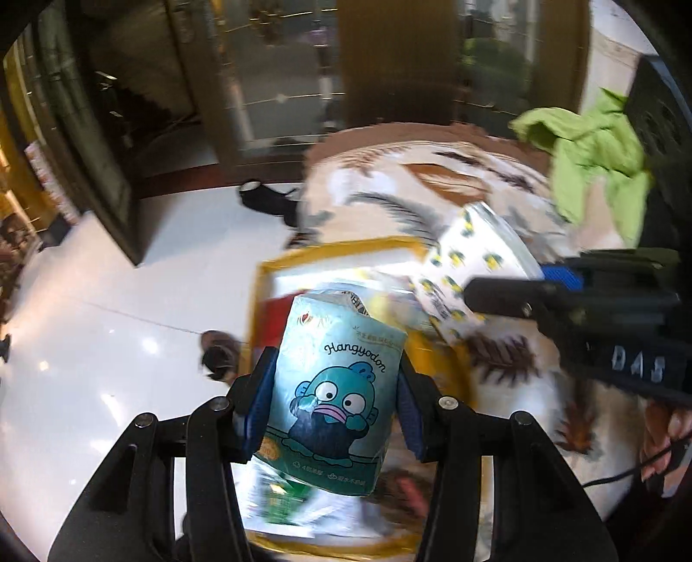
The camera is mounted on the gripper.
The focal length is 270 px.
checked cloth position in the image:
Not in the image.
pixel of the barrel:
Not in this picture.
point-to-point distance the white pack at (x=472, y=268)–the surface at (x=447, y=249) (cm):
2.0
pixel of the open yellow bin:
(x=333, y=253)
